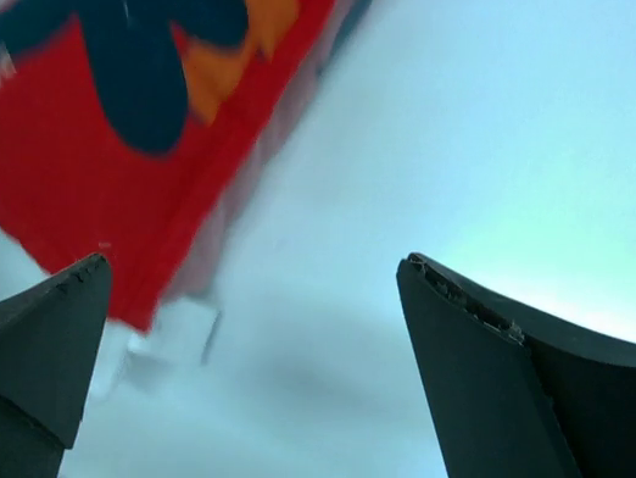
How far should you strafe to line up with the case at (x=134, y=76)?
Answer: Left 3.2 inches
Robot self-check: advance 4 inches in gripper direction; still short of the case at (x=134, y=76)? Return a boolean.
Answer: True
